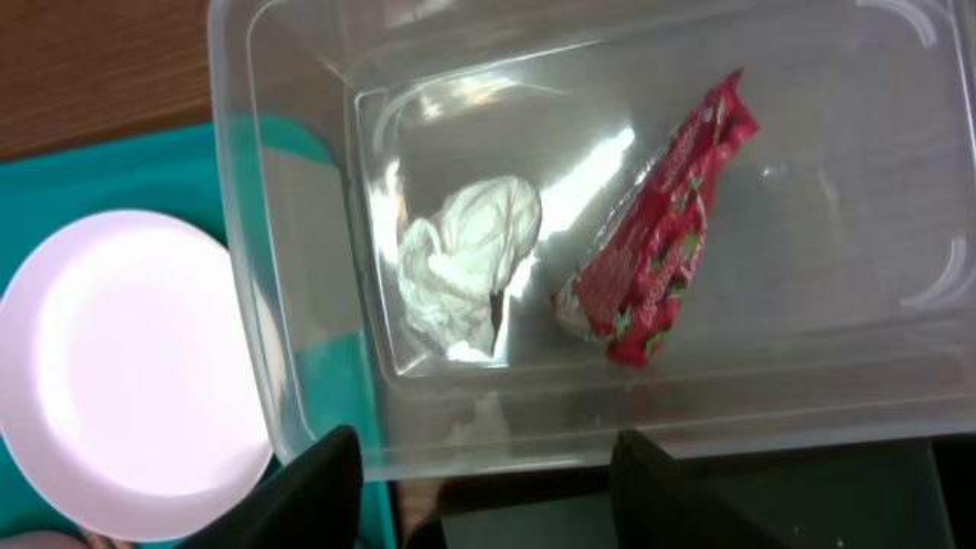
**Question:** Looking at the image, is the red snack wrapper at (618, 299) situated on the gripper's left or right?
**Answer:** right

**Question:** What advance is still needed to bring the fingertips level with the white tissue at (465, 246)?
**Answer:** 5.2in

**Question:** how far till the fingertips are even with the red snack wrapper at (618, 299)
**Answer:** 4.5in

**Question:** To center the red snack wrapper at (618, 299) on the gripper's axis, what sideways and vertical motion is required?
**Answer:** 2.2in to the right and 1.0in down

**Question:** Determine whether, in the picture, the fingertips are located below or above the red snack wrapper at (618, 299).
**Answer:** below

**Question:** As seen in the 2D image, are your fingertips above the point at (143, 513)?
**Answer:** yes

